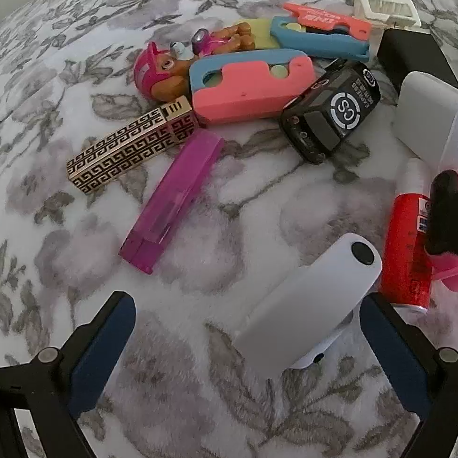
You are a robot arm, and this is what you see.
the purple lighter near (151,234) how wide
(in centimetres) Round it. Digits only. 2
